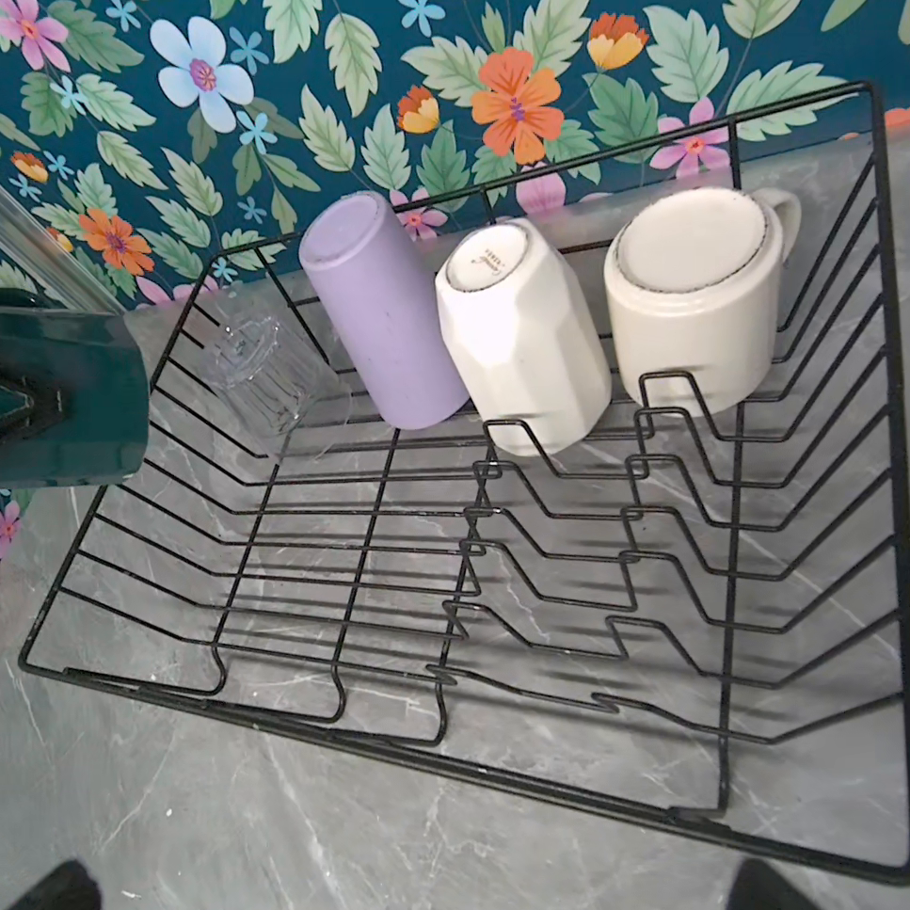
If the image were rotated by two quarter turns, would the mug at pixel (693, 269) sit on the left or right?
left
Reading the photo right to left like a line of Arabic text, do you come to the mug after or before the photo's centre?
before
